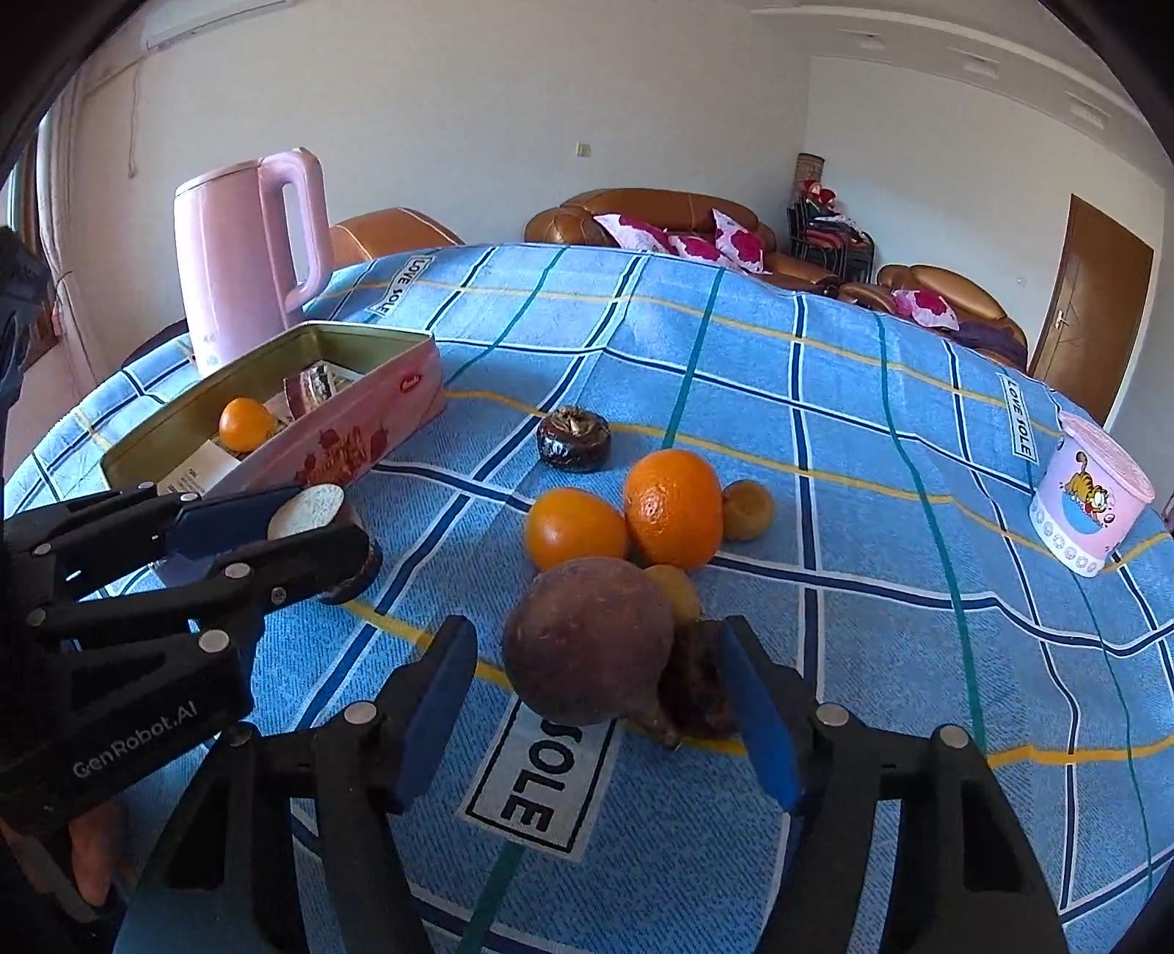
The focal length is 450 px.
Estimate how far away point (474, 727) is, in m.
0.12
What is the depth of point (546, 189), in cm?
215.9
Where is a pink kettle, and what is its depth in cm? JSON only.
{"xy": [242, 293], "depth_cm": 30.0}
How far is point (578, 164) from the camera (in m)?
2.15
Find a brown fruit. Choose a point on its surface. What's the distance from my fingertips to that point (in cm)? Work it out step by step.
Where the fingertips would meet: pixel (595, 629), depth: about 12.9 cm
Brown fruit: pixel (748, 505), depth: about 18.1 cm
Ahead = object depth - fingertip depth = 18.1 - 12.9 = 5.2 cm
Right of the fingertips: about 6.4 cm
Down from the fingertips: about -3.7 cm
Straight-line distance = sqrt(ahead^2 + right^2 + down^2) = sqrt(5.2^2 + 6.4^2 + (-3.7)^2) = 9.0 cm
